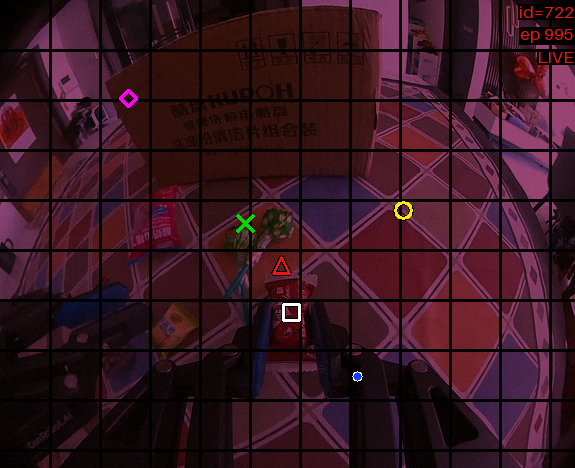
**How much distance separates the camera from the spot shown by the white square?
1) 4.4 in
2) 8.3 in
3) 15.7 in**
1

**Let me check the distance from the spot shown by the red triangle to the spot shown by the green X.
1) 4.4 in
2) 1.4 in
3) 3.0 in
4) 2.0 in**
4

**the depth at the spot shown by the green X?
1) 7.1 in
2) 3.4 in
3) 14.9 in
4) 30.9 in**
1

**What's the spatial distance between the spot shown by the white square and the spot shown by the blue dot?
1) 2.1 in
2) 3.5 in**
1

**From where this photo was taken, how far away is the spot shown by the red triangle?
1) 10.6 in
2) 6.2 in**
2

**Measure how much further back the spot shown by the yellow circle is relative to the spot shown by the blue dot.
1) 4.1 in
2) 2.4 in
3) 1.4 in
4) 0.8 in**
1

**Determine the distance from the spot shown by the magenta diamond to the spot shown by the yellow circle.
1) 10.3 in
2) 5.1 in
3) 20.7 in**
1

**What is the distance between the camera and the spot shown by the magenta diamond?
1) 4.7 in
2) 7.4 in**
1

